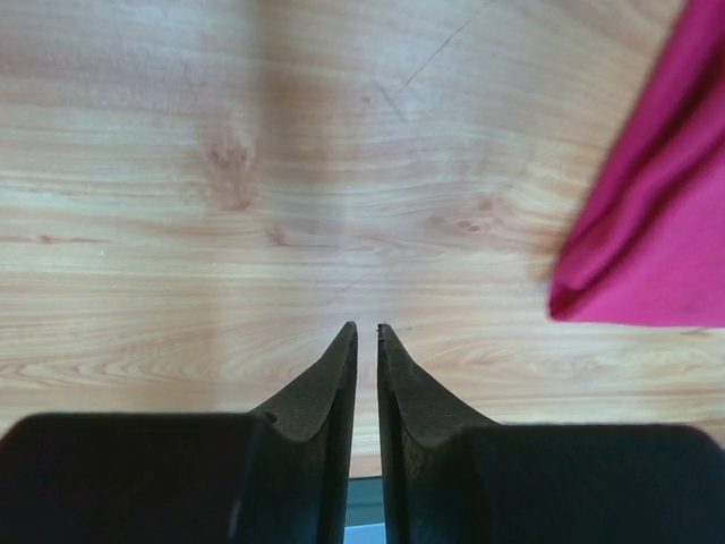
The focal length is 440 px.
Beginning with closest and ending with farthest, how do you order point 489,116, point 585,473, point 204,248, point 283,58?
point 585,473
point 283,58
point 489,116
point 204,248

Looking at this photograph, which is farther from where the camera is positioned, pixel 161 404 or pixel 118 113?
pixel 161 404

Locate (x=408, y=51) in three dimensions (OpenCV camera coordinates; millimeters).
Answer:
(10, -61, 121)

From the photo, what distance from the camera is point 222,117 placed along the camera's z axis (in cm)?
12.7

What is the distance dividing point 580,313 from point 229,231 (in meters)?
0.169

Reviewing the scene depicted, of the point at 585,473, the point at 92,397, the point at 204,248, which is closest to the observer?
the point at 585,473

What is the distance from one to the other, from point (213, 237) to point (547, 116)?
0.396 ft

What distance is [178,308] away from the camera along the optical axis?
0.183m

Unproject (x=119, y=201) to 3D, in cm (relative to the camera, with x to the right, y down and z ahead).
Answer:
(-8.1, -2.4, 14.2)

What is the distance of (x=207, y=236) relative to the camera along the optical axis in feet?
0.516

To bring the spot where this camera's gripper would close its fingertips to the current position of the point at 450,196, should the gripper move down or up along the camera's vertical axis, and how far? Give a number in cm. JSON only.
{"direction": "up", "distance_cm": 4.9}

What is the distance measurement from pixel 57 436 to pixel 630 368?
0.326 m

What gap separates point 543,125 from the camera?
14.4 centimetres

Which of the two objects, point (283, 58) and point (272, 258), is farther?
point (272, 258)

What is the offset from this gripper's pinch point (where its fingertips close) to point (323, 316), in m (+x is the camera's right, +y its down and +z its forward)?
(-0.020, -0.002, 0.051)

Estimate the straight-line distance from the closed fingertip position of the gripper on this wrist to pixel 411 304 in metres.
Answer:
0.058

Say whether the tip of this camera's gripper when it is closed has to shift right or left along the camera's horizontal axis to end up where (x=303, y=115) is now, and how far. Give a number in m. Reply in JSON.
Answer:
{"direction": "left", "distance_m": 0.019}

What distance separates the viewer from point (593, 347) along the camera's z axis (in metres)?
0.260

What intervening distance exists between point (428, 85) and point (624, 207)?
0.323 ft

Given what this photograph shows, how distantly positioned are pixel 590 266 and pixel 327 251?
11.7 cm

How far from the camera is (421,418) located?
0.245ft

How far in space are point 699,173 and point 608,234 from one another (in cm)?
3.7

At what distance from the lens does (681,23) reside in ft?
0.413

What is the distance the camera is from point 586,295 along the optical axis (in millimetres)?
210

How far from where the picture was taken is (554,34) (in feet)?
0.404

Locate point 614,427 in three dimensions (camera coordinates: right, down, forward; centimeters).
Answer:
(1.9, 1.2, 3.3)

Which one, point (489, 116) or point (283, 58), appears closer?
point (283, 58)
